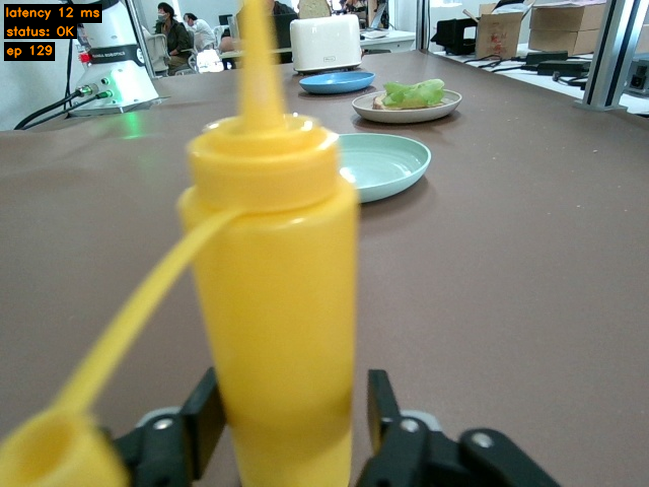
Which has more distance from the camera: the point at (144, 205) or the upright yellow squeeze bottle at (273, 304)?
I think the point at (144, 205).
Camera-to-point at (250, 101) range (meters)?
About 0.082m.
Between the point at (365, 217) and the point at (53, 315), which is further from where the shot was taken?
Probably the point at (365, 217).
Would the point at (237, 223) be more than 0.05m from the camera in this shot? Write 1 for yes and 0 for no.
1
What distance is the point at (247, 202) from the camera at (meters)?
Depth: 0.083m.
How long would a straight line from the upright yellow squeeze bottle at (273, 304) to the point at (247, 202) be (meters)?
About 0.024m, straight-line.
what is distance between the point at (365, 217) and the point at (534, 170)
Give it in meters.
Around 0.219m, point to point.
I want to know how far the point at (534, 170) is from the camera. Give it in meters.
About 0.447m.
